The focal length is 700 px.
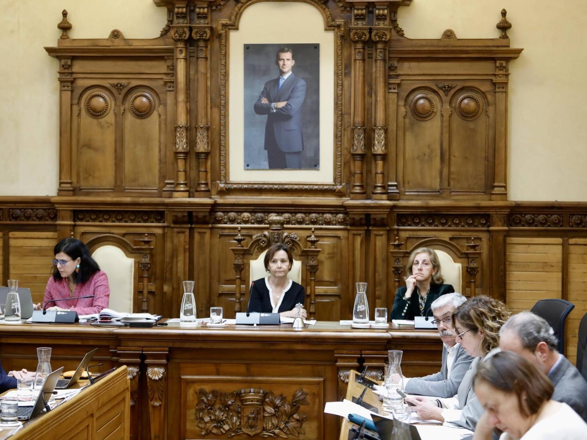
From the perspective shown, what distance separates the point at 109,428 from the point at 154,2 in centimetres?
413

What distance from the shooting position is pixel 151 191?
6319 mm

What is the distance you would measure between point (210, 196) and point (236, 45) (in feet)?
4.47

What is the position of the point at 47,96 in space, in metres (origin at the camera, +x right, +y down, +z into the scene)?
(-2.27, -1.14, 6.38)

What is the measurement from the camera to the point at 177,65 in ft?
20.2

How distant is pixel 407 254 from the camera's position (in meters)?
6.12

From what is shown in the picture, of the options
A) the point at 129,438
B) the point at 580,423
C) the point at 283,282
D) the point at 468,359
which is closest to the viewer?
the point at 580,423

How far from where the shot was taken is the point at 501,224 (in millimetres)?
6143

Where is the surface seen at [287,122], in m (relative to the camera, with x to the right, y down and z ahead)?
(-0.05, -0.87, 6.23)

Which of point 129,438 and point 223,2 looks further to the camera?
point 223,2

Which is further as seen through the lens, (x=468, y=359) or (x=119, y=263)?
(x=119, y=263)

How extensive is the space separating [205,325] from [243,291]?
5.95 ft

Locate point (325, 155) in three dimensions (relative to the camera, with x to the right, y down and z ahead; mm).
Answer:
(285, -570, 6222)

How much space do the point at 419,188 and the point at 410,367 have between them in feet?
8.07

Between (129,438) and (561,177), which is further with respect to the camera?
(561,177)

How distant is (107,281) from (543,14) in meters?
4.37

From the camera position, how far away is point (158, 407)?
13.2 ft

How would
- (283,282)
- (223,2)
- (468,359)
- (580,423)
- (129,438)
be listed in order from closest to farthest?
1. (580,423)
2. (468,359)
3. (129,438)
4. (283,282)
5. (223,2)

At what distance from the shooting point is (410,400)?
9.38 feet

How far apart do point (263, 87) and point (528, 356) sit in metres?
4.38

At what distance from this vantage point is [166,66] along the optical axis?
20.7ft

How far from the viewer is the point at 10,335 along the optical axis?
421cm

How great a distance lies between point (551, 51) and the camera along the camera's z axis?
20.4ft
